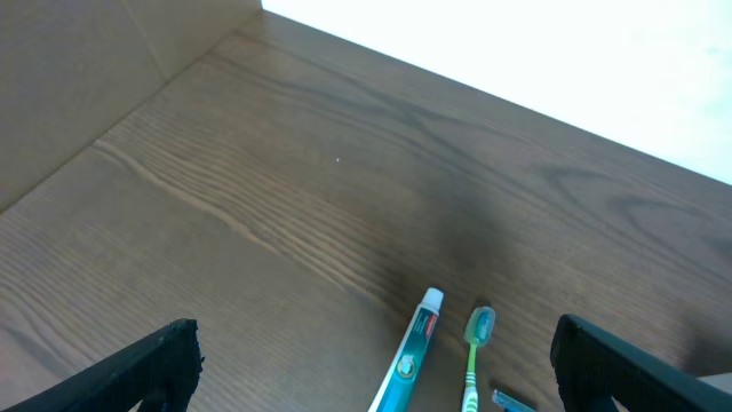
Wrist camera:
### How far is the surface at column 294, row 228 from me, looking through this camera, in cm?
Around 41.0 cm

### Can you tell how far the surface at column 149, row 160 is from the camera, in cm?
Around 45.5 cm

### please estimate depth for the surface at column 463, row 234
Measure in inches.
Around 16.2 in

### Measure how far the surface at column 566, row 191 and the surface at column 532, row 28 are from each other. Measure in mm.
Around 199 mm

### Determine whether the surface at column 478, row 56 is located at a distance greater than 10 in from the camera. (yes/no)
Yes

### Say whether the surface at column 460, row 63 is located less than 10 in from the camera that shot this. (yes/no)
No

